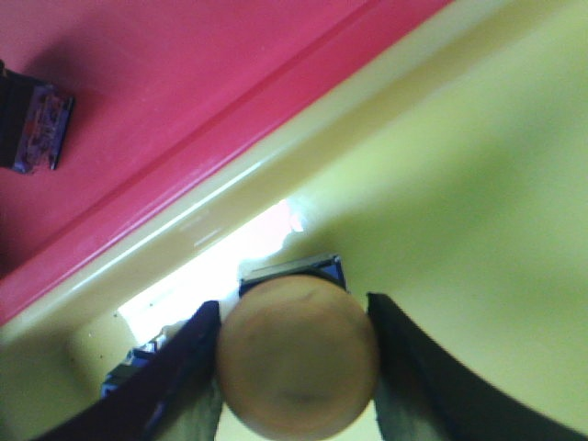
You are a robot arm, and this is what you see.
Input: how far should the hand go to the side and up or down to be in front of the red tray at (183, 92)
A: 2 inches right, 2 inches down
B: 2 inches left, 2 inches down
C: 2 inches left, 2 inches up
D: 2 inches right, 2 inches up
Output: C
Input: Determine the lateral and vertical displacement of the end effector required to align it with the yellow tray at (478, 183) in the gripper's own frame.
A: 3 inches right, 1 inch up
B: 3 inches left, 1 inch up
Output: A
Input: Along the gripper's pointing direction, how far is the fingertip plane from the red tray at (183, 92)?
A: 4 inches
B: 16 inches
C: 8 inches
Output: A
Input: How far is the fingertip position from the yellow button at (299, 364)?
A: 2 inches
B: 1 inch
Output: B
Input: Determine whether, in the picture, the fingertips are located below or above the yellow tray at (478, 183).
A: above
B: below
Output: B
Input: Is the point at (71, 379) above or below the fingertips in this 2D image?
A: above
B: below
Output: B
